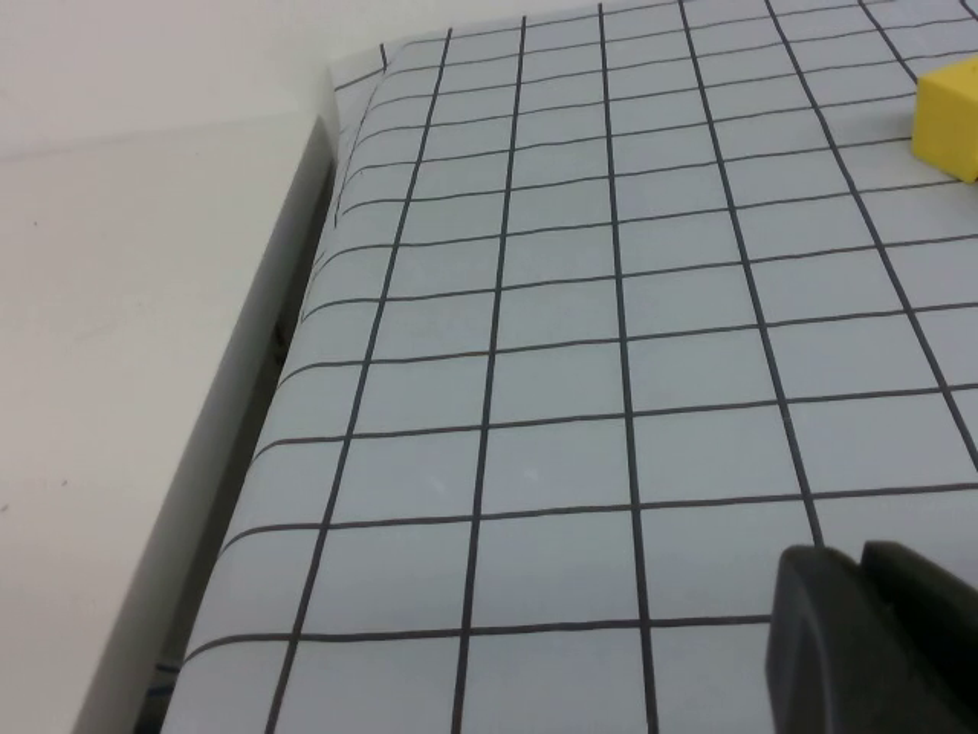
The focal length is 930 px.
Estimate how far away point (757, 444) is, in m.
0.29
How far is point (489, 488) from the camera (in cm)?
29.0
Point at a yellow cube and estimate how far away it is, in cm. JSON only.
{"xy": [945, 121], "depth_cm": 37.1}
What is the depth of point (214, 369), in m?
0.43
